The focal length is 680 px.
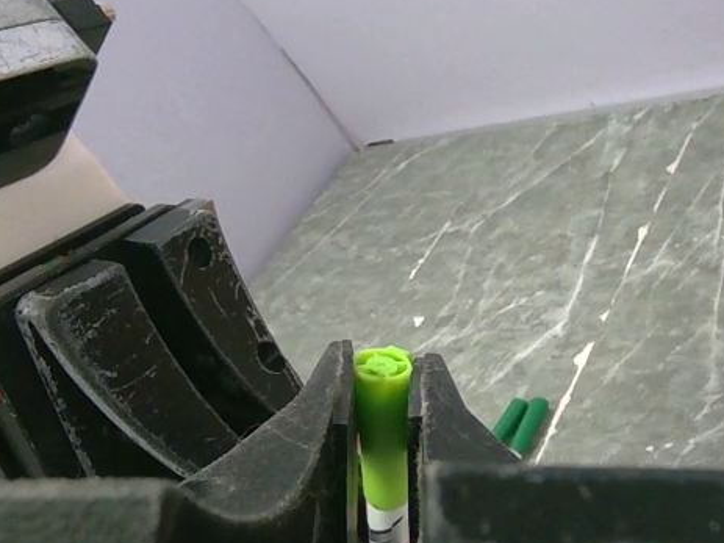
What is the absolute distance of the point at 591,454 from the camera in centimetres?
40.8

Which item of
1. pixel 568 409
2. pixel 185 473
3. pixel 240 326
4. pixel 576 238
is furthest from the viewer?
pixel 576 238

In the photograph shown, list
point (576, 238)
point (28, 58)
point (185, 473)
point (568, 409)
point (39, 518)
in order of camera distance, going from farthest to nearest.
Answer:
1. point (576, 238)
2. point (568, 409)
3. point (185, 473)
4. point (28, 58)
5. point (39, 518)

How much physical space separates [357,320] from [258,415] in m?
0.499

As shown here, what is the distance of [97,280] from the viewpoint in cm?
15.2

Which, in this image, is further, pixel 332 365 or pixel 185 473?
pixel 185 473

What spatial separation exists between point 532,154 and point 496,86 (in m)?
0.116

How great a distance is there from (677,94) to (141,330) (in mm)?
627

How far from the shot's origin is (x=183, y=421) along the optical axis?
0.519 feet

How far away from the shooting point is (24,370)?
0.150 meters

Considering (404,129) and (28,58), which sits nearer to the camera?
(28,58)

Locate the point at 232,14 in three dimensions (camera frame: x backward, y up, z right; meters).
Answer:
(-0.877, 0.323, -0.162)

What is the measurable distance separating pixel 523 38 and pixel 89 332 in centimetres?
63.2

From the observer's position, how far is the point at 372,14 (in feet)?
2.551

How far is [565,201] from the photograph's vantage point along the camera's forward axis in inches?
23.68

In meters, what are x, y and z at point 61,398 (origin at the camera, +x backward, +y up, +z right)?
(-0.153, -0.028, -0.065)

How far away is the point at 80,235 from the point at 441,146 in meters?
0.689

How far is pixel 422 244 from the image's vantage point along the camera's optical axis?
69.4cm

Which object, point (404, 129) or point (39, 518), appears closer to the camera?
point (39, 518)

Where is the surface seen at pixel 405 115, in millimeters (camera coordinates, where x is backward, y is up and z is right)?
(-888, 203, 59)

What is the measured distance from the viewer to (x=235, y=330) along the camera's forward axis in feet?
0.575

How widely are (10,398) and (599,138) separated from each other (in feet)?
1.943

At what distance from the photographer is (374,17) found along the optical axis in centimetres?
77.9
